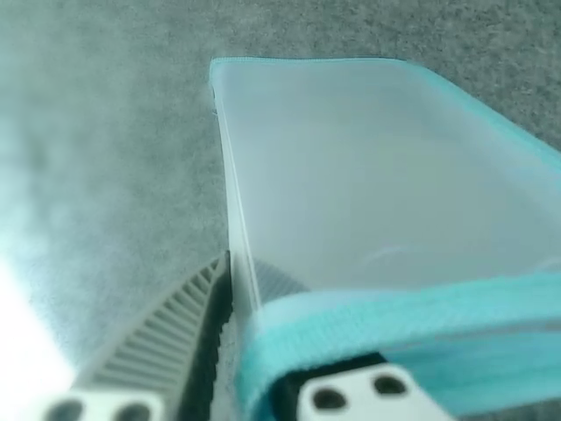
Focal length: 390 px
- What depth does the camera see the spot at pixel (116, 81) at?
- 22.8 cm
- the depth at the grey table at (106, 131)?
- 22.6 cm
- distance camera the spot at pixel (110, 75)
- 22.9 cm
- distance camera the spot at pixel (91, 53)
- 23.0 cm
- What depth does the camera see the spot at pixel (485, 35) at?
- 24.0 cm
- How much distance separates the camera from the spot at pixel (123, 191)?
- 22.3 cm
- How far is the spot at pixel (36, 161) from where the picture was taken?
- 22.3 cm
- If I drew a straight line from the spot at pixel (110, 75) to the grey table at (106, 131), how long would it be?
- 3.3 cm
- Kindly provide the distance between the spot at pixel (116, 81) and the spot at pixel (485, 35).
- 22.0 cm
